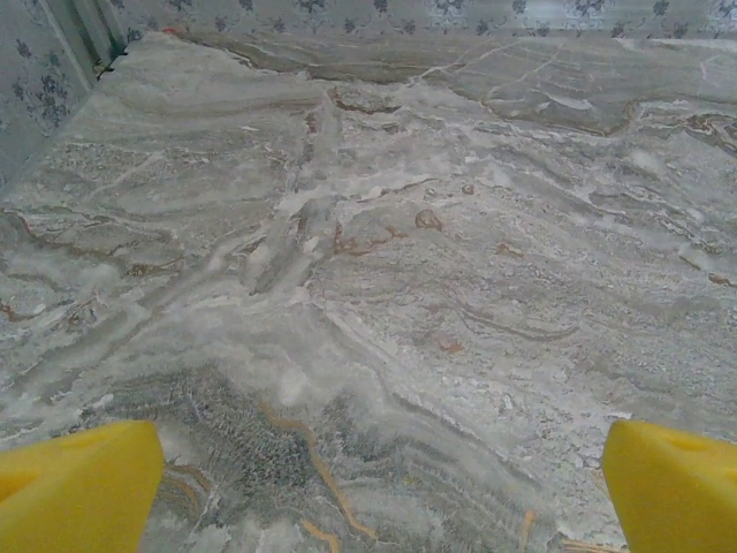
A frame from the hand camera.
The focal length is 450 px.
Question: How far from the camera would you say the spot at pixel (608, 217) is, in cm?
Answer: 23.1

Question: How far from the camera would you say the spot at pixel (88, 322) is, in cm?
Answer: 19.1

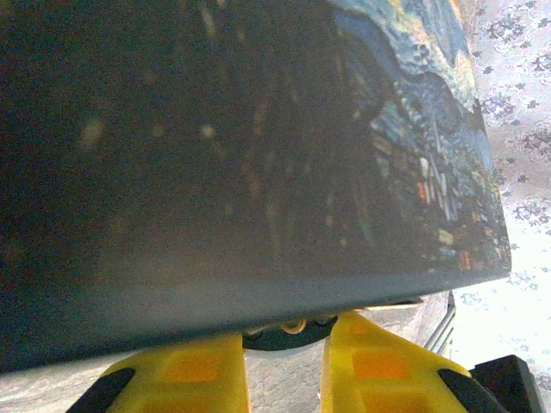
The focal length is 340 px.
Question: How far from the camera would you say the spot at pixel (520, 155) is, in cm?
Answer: 52.1

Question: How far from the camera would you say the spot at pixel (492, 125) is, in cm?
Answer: 54.1

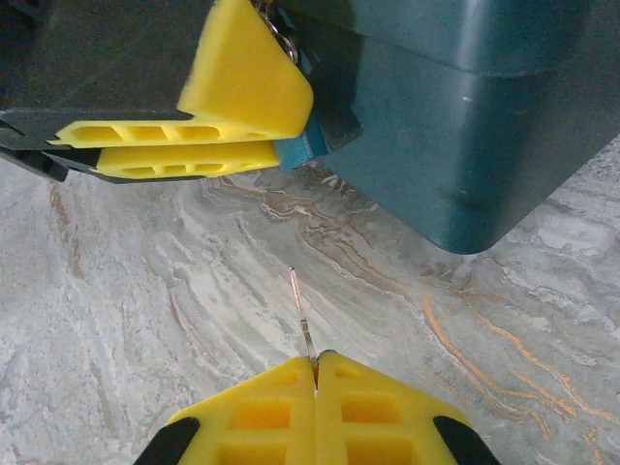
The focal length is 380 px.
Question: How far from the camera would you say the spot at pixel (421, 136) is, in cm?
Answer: 10.1

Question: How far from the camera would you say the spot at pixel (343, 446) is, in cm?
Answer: 5.7

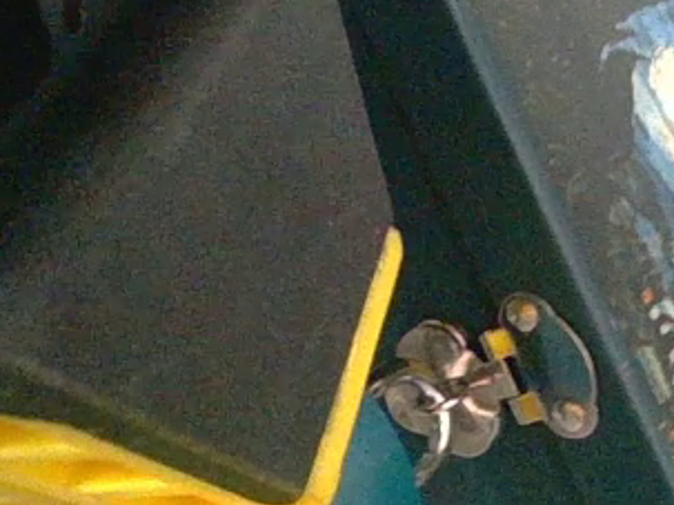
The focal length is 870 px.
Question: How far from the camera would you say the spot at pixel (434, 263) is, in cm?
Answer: 13.1

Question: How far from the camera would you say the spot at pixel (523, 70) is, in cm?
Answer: 12.6

